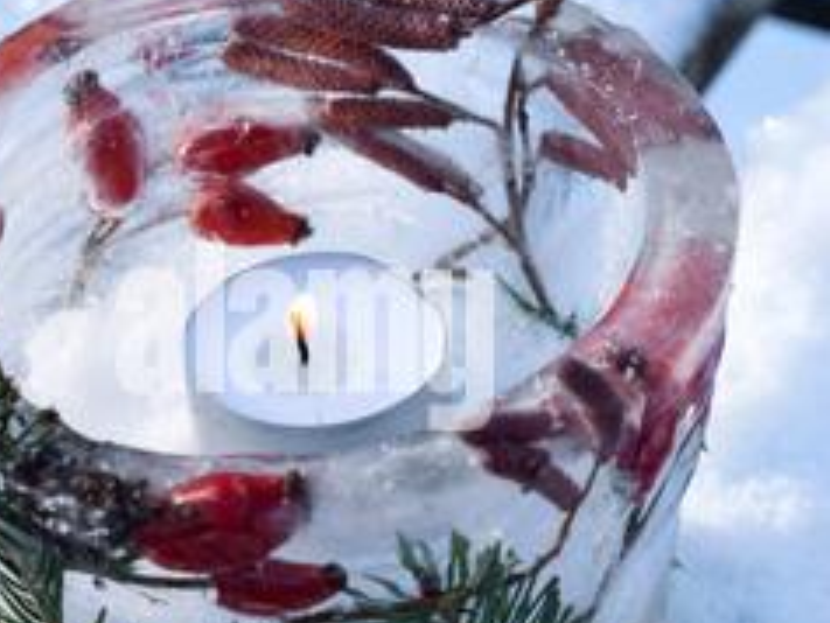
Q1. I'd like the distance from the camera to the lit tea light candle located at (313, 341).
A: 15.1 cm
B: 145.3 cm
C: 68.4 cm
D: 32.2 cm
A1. C

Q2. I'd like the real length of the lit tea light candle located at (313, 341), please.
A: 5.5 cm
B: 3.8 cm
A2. B

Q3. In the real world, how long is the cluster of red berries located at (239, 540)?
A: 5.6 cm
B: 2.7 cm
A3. B

